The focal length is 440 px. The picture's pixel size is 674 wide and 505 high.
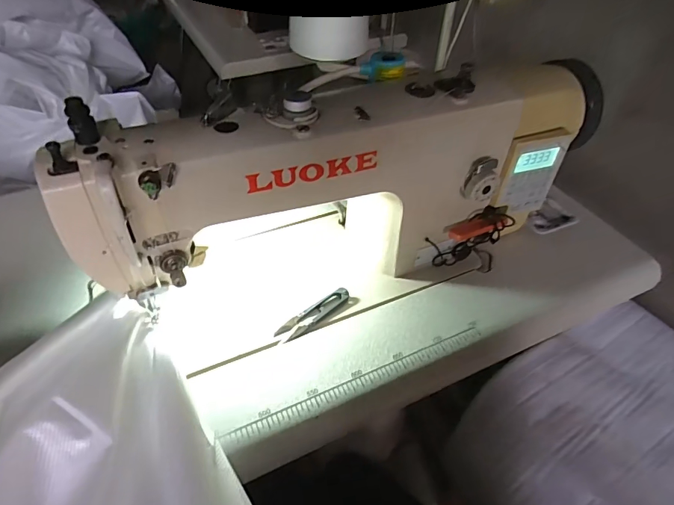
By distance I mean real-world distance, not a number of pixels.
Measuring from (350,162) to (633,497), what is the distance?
1.853 ft

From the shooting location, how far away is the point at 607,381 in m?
0.691

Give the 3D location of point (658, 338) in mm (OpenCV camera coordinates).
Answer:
(538, 144, 730)

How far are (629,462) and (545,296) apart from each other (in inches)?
11.44

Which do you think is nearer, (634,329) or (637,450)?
(637,450)

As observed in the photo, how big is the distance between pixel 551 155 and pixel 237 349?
422 millimetres

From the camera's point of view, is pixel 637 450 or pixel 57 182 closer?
pixel 57 182

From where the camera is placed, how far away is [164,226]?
1.228 ft

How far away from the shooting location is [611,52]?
904 mm

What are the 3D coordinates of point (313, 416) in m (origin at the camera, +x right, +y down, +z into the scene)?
(-0.023, 0.161, 0.429)

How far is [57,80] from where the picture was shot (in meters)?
1.013

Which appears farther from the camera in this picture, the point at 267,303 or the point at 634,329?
the point at 634,329

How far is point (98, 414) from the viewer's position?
37.7 cm

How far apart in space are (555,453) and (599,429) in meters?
0.083

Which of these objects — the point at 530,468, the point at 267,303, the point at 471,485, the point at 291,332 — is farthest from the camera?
the point at 471,485

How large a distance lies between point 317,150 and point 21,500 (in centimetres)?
36.1

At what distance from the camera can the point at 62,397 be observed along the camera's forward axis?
0.374 meters

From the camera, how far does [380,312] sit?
0.518 meters

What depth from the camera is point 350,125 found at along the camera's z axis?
0.402 meters

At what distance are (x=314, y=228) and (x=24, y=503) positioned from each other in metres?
0.430

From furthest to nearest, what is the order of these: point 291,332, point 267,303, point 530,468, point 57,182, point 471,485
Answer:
1. point 471,485
2. point 530,468
3. point 267,303
4. point 291,332
5. point 57,182

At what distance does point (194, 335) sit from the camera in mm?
484

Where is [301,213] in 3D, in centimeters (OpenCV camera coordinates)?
(-5.1, -5.7, 63.0)
